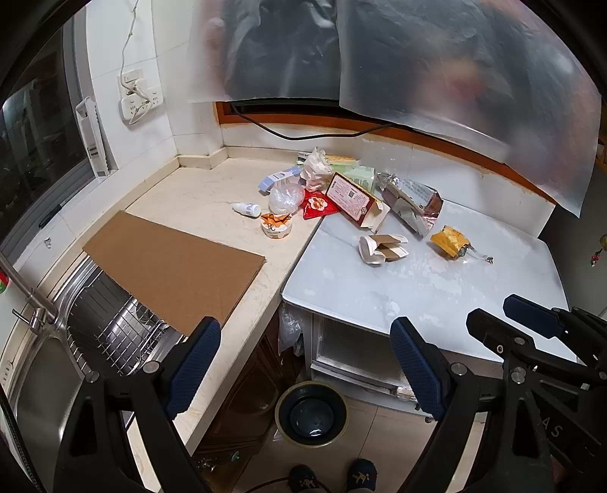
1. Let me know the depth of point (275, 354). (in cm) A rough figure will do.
about 48 cm
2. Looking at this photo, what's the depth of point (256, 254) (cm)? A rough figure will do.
about 36 cm
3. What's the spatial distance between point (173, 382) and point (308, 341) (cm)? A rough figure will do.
about 44 cm
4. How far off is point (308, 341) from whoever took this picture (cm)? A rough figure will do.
about 47 cm
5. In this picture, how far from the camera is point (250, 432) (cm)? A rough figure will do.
about 48 cm
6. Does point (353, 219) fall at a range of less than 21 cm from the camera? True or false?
false
